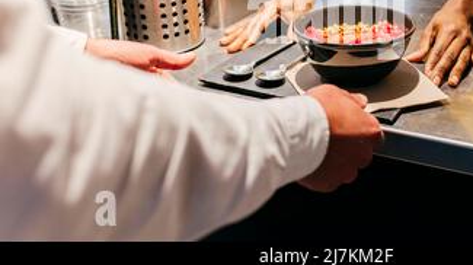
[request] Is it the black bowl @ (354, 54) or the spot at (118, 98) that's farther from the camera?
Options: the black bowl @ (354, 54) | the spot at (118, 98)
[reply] the black bowl @ (354, 54)
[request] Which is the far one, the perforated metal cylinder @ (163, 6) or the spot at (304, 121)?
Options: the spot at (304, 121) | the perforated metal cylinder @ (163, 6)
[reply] the perforated metal cylinder @ (163, 6)
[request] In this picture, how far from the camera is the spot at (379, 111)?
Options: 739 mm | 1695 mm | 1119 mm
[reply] 1119 mm
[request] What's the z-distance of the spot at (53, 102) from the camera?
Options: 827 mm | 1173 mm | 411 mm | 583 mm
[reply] 827 mm
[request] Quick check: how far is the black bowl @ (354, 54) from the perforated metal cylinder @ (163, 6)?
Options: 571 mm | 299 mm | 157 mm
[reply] 299 mm
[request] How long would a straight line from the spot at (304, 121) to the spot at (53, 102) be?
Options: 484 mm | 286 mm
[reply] 286 mm
